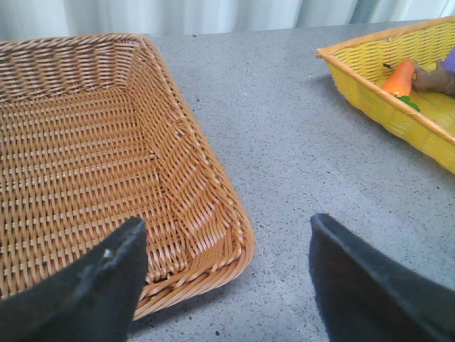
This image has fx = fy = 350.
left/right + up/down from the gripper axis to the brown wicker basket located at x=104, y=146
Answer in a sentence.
To center the brown wicker basket located at x=104, y=146 on the tool axis, the gripper moves 4.9 in to the left and 1.8 in down.

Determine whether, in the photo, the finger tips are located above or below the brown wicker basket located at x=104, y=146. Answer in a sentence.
The finger tips appear below the brown wicker basket located at x=104, y=146 in the photo.

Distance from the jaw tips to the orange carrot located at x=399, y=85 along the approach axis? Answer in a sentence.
The gripper's remaining advance to be level with the orange carrot located at x=399, y=85 is 15.0 in.

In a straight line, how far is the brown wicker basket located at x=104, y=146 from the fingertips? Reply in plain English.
Straight-line range from the fingertips to the brown wicker basket located at x=104, y=146: 11.2 in.

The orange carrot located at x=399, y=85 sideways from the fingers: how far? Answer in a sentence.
The side-to-side move that centers the gripper on the orange carrot located at x=399, y=85 is 9.3 in to the right.

